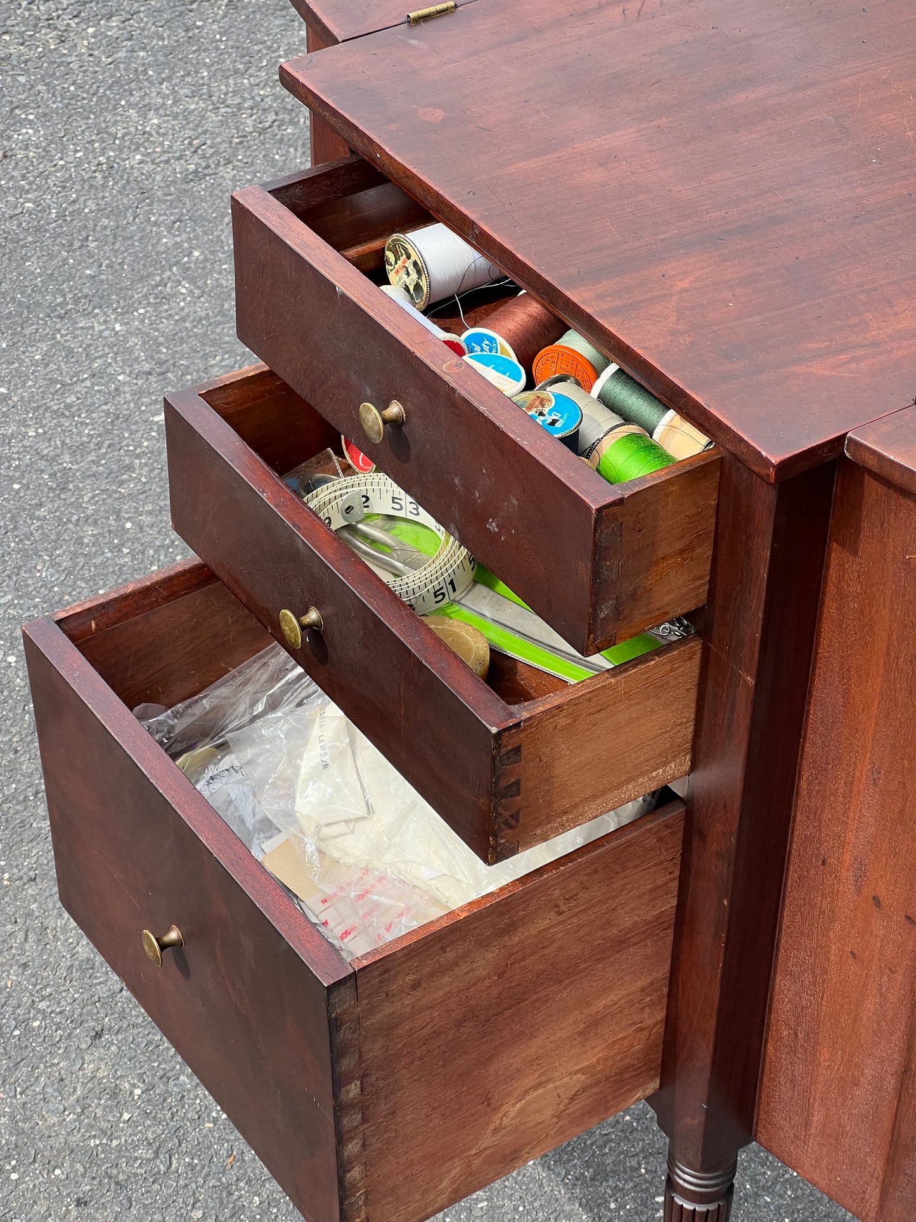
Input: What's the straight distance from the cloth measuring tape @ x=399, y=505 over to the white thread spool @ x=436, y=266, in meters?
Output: 0.14m.
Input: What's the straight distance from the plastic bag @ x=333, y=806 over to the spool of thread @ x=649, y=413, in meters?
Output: 0.28m.
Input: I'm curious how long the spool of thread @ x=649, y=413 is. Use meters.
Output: 0.06m.
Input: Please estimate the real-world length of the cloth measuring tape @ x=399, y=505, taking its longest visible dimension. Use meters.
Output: 0.09m.
